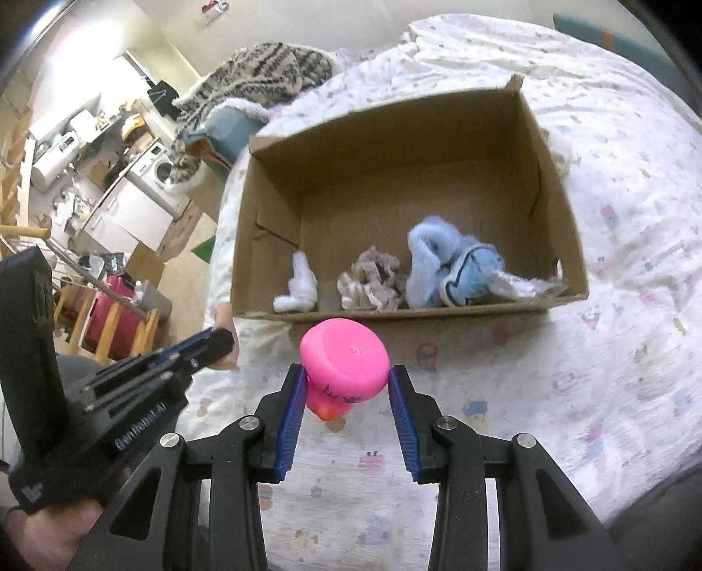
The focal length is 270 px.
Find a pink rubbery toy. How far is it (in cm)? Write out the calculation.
Location: (345, 360)
Endpoints: (305, 372), (389, 362)
Span in the image = √((389 − 305)² + (372 − 362)²) = 85 px
Real span ≈ 3.9 cm
Depth = focal length × real span / span in the image = 270 × 3.9 / 85 = 12.4 cm
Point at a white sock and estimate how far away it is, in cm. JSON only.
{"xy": [299, 286], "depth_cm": 28.7}
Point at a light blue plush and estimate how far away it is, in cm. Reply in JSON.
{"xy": [452, 268], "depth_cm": 20.5}
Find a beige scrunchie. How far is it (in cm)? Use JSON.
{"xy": [373, 281], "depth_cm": 24.2}
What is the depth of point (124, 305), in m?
1.113
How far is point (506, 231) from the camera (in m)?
0.230
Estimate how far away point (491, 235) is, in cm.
23.6
